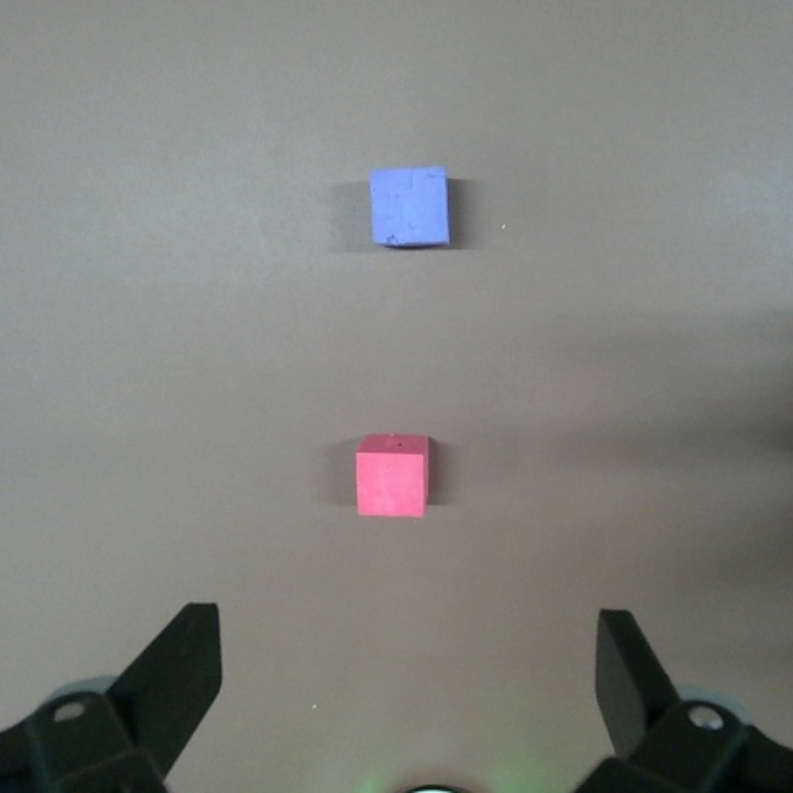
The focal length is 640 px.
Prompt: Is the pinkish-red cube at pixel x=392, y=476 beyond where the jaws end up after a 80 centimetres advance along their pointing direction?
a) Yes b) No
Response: b)

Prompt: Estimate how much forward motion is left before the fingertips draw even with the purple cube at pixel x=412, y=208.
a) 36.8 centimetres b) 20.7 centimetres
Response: a)

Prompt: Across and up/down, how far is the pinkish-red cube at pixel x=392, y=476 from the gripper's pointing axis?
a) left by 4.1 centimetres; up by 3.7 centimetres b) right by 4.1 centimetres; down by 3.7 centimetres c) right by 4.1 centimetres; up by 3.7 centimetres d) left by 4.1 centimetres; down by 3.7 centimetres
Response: d)

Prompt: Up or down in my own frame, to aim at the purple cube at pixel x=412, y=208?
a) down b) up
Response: b)

